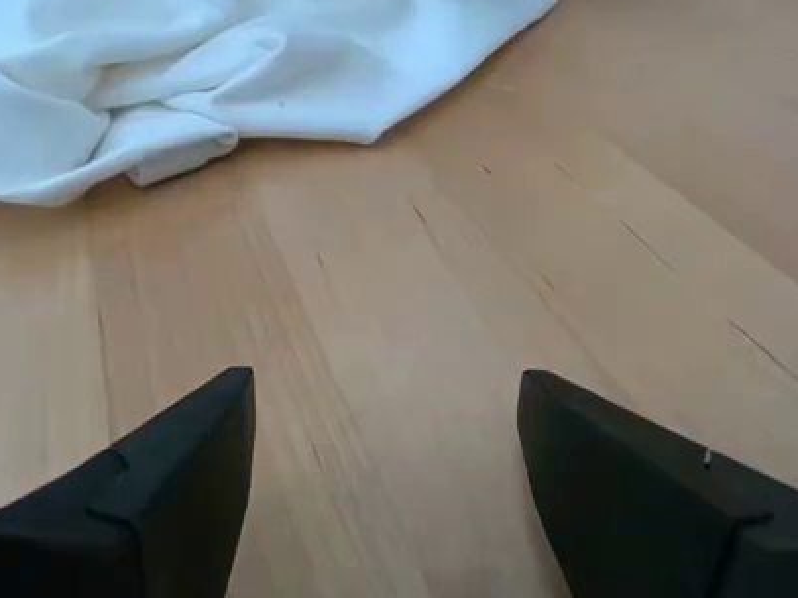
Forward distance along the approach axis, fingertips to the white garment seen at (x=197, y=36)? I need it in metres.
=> 0.135 metres
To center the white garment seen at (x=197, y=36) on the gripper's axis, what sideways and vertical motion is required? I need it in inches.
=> 2.3 inches left / 2.4 inches up
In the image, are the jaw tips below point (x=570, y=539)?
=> no
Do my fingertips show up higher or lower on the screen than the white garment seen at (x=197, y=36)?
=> lower
